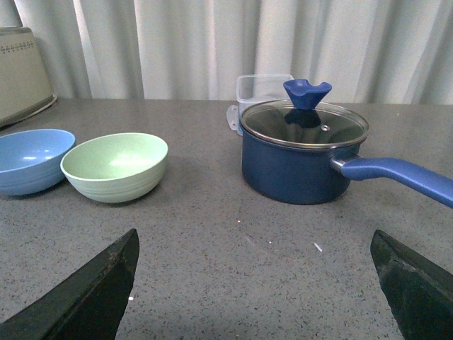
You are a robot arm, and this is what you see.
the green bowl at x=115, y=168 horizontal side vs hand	left
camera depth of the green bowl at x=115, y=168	42 centimeters
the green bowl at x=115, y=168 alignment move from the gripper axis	18 centimeters to the left, then 14 centimeters down
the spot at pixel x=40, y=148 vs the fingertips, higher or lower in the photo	higher
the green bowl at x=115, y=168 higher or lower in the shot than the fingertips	higher
